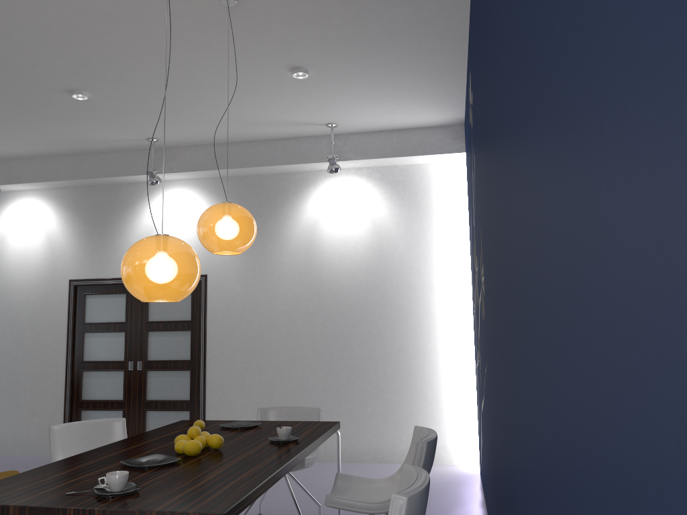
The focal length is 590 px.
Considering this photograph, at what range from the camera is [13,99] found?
5345 millimetres

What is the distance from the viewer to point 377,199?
6587 mm

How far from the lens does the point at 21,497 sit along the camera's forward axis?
2211 mm

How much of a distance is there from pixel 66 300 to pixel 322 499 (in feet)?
13.5

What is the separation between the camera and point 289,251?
6.70m

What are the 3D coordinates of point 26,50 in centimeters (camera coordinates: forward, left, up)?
(444, 237, 155)

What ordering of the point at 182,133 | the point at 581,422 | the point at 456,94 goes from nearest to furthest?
1. the point at 581,422
2. the point at 456,94
3. the point at 182,133

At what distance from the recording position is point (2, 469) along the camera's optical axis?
20.7 feet

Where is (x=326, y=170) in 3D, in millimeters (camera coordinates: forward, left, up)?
(6738, 194, 984)

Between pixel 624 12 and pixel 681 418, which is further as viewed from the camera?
pixel 624 12

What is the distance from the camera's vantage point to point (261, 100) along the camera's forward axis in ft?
18.0

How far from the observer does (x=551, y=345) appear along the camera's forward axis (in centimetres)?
118

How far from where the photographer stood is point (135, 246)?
2.66 metres

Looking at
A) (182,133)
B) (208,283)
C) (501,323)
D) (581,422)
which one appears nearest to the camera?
(581,422)

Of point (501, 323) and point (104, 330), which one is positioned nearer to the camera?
point (501, 323)

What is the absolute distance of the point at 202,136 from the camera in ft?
21.1

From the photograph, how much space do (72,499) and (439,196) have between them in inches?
197

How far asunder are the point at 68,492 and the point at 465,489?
147 inches

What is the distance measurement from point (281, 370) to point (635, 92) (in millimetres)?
6198

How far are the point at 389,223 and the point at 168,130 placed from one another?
2.54 meters

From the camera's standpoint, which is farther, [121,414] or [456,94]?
[121,414]

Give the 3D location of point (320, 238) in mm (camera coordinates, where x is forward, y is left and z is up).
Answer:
(6656, 259, 214)

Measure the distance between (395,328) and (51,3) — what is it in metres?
4.26
